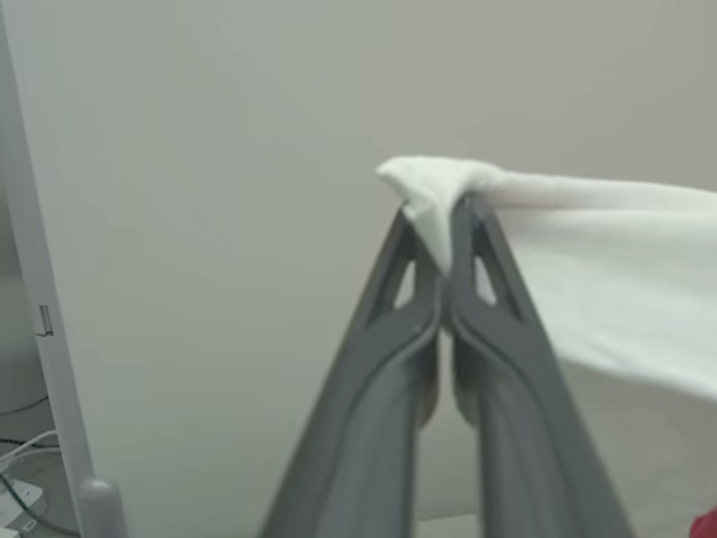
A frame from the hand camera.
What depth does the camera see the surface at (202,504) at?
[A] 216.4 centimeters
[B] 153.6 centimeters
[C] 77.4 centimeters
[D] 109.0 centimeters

C

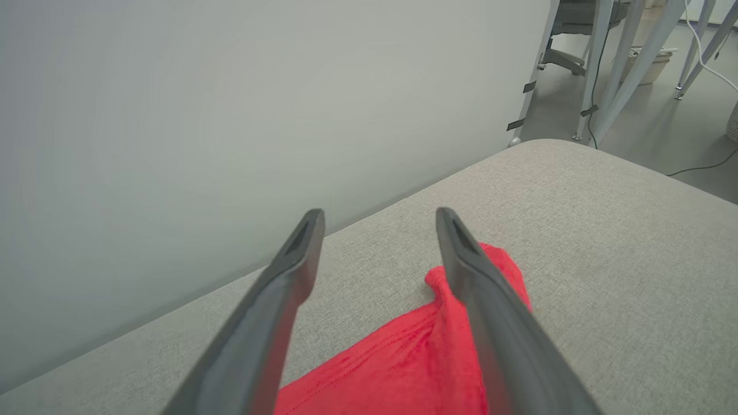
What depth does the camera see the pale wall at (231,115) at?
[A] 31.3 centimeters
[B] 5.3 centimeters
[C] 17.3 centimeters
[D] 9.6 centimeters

A

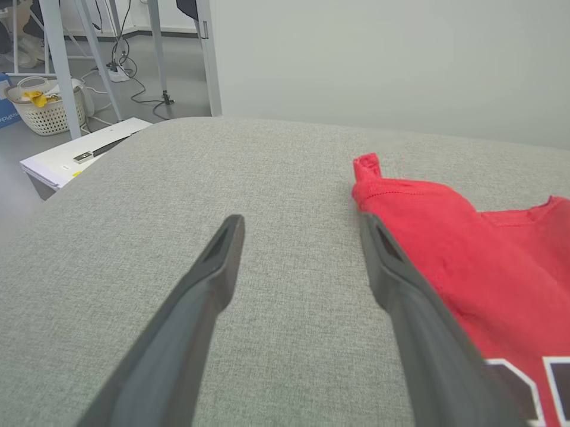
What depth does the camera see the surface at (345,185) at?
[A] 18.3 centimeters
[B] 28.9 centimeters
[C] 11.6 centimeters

B

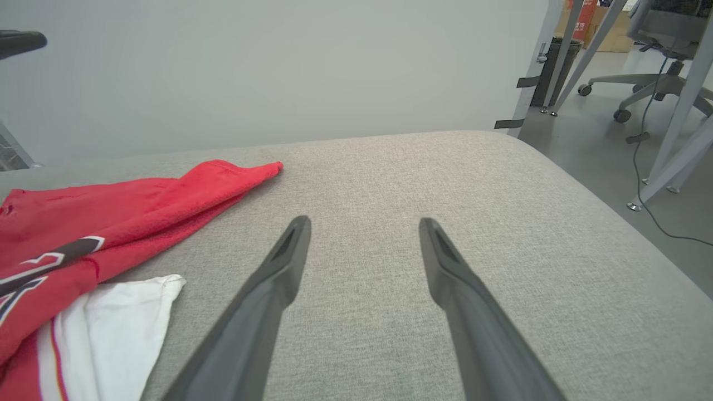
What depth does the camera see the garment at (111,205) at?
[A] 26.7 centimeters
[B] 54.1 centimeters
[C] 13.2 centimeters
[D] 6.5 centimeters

A

